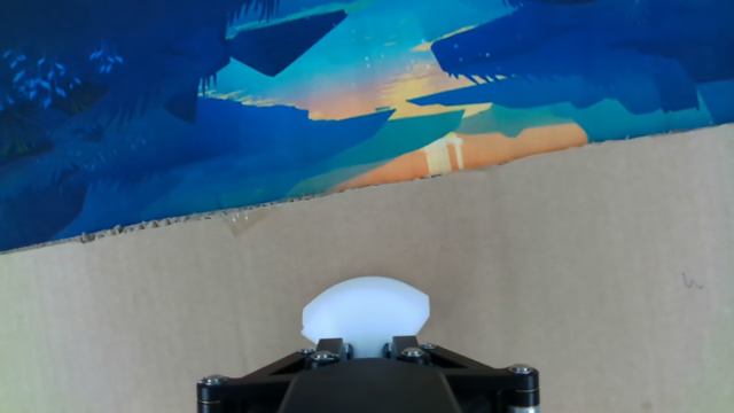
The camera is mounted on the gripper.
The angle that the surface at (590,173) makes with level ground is 0 degrees.
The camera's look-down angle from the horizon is 86 degrees.
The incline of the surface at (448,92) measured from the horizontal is 0 degrees.
